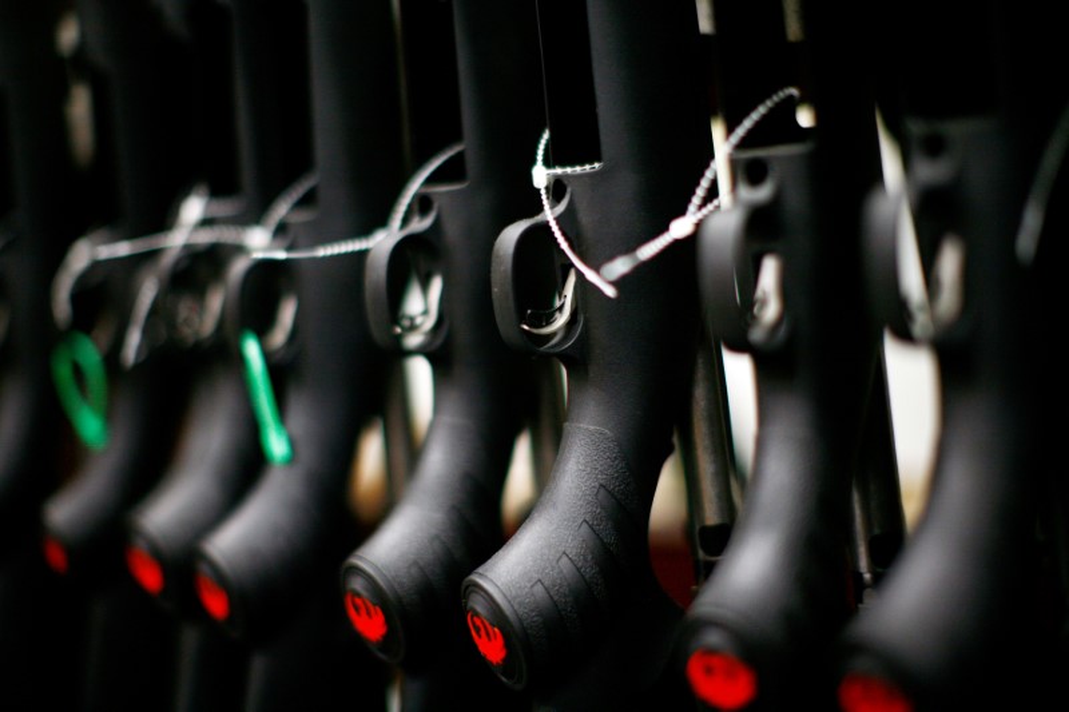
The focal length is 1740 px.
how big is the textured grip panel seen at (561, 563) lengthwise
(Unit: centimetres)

11.4 centimetres

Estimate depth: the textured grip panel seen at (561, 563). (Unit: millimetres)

766 millimetres

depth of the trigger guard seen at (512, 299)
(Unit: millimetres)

767 millimetres

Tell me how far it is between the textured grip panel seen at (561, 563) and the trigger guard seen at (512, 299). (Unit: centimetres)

11.8 centimetres

